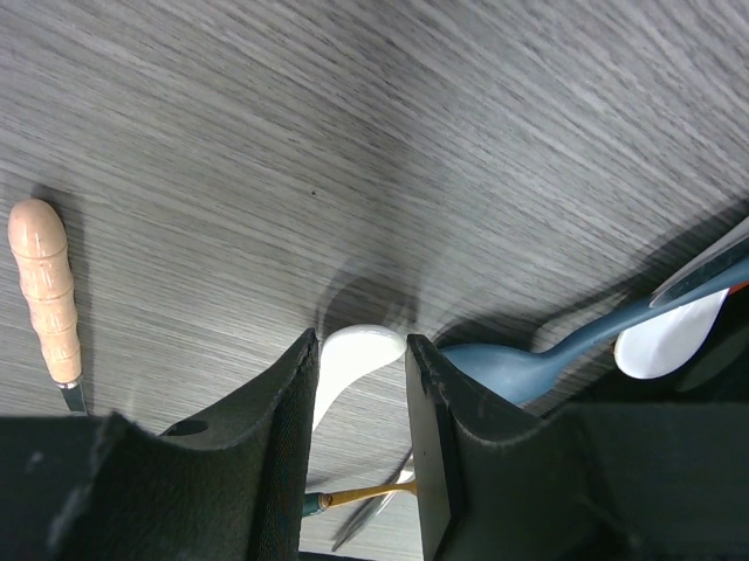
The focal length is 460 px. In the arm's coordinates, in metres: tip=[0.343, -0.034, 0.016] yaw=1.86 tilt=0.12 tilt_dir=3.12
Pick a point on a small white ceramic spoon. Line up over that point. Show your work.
Small white ceramic spoon: pixel (357, 350)
Going straight down, the gripper lands at: (365, 339)
Offset right in the picture ~ -0.002 m
Offset up in the picture ~ -0.003 m
Picture right, in the arm's axes = (cos(yaw), sin(yaw)) = (cos(1.86), sin(1.86)) = (-0.285, 0.958)
Picture up, in the arm's axes = (-sin(yaw), cos(yaw)) = (-0.958, -0.285)
Move = offset right * picture right + offset up * picture up = -0.002 * (-0.285, 0.958) + (-0.003) * (-0.958, -0.285) = (0.003, -0.001) m
Goal = tip + move = (0.343, -0.034) + (0.003, -0.001) = (0.346, -0.035) m
Length of the move = sqrt(0.003**2 + (-0.001)**2) = 0.003 m
Lined up to begin with (within 0.02 m)? 0.003 < 0.02, so yes
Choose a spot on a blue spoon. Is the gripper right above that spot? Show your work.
Blue spoon: pixel (519, 374)
Going straight down, the gripper lands at: (365, 339)
Offset right in the picture ~ 0.050 m
Offset up in the picture ~ -0.005 m
Picture right, in the arm's axes = (cos(yaw), sin(yaw)) = (cos(1.86), sin(1.86)) = (-0.285, 0.958)
Picture up, in the arm's axes = (-sin(yaw), cos(yaw)) = (-0.958, -0.285)
Move = offset right * picture right + offset up * picture up = 0.050 * (-0.285, 0.958) + (-0.005) * (-0.958, -0.285) = (-0.009, 0.049) m
Goal = tip + move = (0.343, -0.034) + (-0.009, 0.049) = (0.334, 0.015) m
Length of the move = sqrt((-0.009)**2 + 0.049**2) = 0.050 m
Lined up (within 0.02 m)? 0.050 >= 0.02, so no
